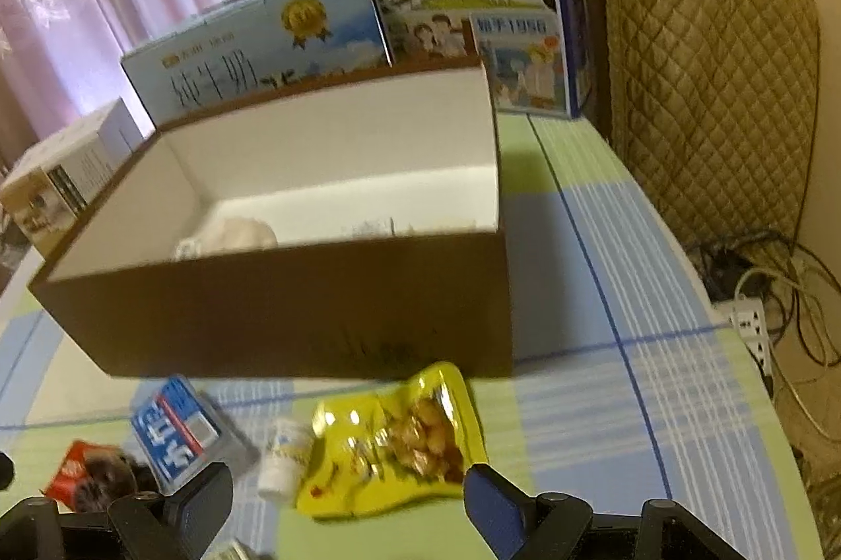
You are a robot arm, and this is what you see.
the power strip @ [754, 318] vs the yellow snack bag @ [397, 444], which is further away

Between the power strip @ [754, 318] and the yellow snack bag @ [397, 444], the greater distance from the camera belongs to the power strip.

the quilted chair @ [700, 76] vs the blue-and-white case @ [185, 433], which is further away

Between the quilted chair @ [700, 76] and the blue-and-white case @ [185, 433], the greater distance from the camera belongs to the quilted chair.

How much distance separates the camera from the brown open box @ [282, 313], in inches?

Seen from the camera, the brown open box @ [282, 313] lies at a depth of 11.3 inches.

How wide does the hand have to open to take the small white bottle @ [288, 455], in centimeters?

The width of the small white bottle @ [288, 455] is 2.7 centimeters.

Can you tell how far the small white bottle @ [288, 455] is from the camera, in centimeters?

Seen from the camera, the small white bottle @ [288, 455] lies at a depth of 28.0 centimeters.

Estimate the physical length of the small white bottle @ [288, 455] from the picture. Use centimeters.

At its longest, the small white bottle @ [288, 455] measures roughly 4.9 centimeters.

